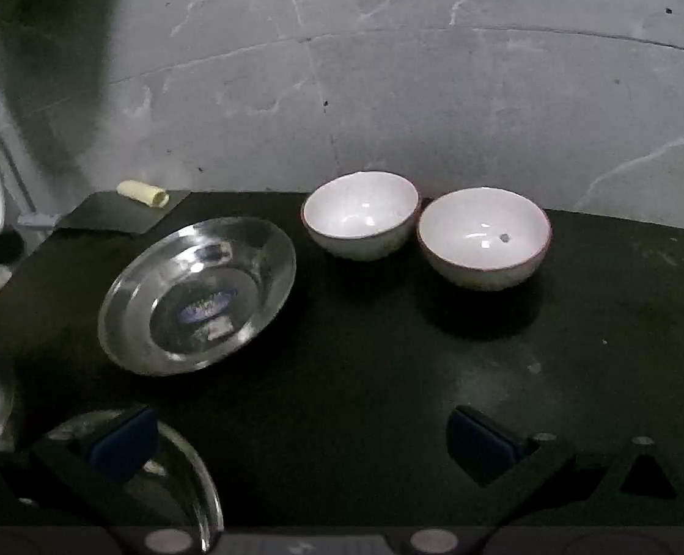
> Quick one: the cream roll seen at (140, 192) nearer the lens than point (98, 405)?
no
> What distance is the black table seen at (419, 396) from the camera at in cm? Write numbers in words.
twenty-four centimetres
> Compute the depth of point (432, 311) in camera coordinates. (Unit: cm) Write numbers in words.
twenty-nine centimetres
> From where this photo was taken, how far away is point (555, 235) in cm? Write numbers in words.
thirty-one centimetres
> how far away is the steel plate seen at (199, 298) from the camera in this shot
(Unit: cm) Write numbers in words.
thirty-four centimetres
